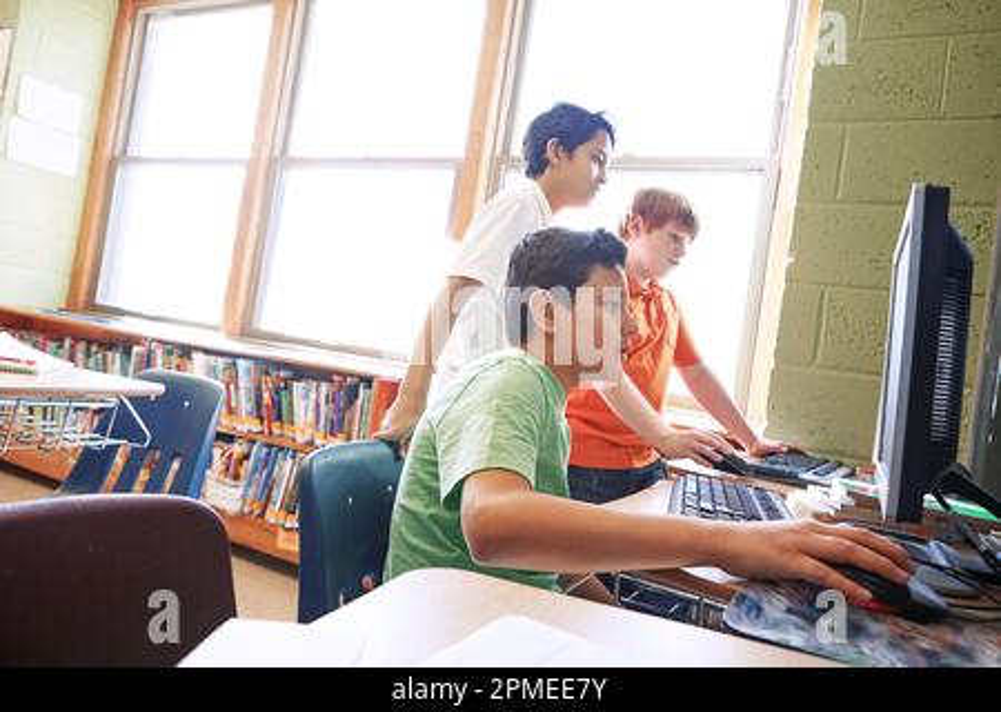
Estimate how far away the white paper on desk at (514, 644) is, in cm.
46.1
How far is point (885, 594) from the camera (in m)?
0.616
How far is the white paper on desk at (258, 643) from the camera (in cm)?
43.4
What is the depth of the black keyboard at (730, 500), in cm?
101.6
